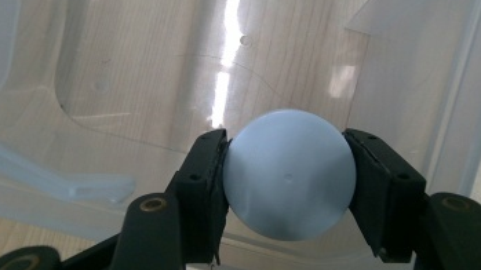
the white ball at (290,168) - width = 3.7 centimetres
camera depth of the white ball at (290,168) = 8.0 centimetres
